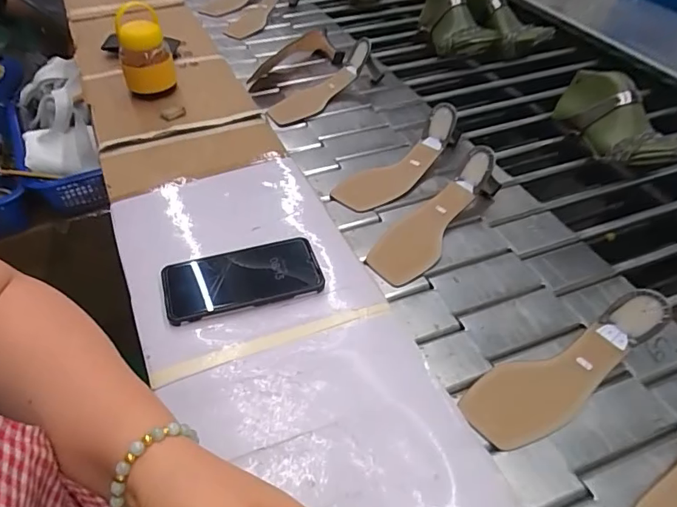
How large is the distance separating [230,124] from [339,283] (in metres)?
0.349

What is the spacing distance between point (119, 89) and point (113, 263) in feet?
1.092

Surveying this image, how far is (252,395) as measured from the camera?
402 mm

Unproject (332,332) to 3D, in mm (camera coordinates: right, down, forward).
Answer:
(-8, 79, 460)

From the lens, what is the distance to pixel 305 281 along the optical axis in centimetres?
49.2

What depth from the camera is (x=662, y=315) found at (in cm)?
48.2

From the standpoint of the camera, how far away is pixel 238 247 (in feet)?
1.712

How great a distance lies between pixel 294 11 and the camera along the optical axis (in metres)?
1.141

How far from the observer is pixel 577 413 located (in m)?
0.461

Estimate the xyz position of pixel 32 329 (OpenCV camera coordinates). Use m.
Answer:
(-0.193, 0.048, 0.278)

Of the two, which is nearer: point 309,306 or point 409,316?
point 309,306

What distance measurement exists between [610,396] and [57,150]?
0.972 meters

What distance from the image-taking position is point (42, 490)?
0.228 meters

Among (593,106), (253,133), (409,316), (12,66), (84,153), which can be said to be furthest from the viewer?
(12,66)

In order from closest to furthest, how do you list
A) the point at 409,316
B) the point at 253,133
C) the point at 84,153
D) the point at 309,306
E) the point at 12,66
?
the point at 309,306
the point at 409,316
the point at 253,133
the point at 84,153
the point at 12,66

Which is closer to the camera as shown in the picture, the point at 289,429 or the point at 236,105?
the point at 289,429

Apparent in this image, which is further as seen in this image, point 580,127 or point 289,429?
point 580,127

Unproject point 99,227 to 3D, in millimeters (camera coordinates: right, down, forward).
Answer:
(-494, -52, 934)

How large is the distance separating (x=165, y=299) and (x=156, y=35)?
44.9cm

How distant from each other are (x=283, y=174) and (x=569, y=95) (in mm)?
518

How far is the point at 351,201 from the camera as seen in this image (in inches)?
26.25

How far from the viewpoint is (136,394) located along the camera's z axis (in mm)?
263

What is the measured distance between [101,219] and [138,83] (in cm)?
33.2
